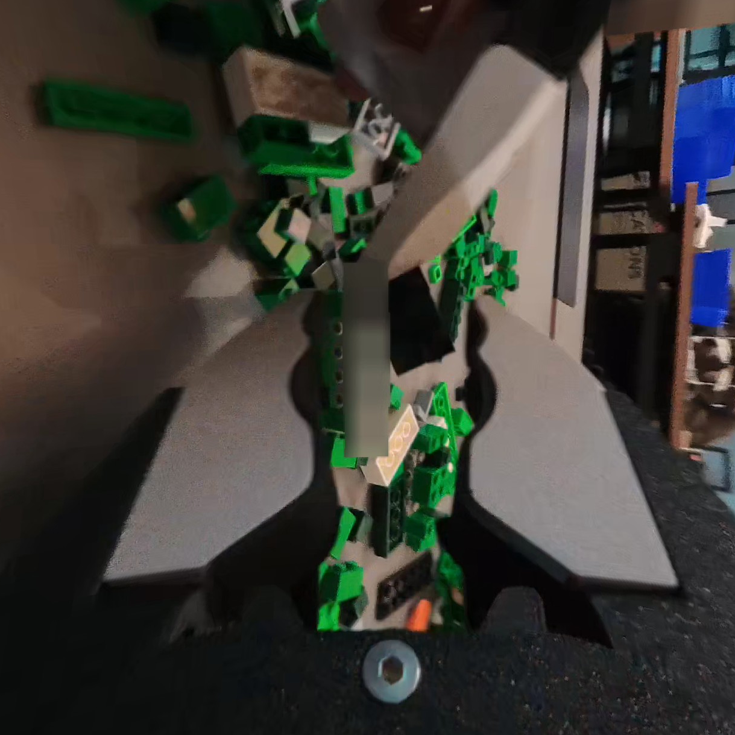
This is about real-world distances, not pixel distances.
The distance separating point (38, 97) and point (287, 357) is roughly 6.9 cm.
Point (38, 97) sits 9.5 cm from the camera.
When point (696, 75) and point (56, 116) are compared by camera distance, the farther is point (696, 75).
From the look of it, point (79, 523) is 7.2 cm from the camera.
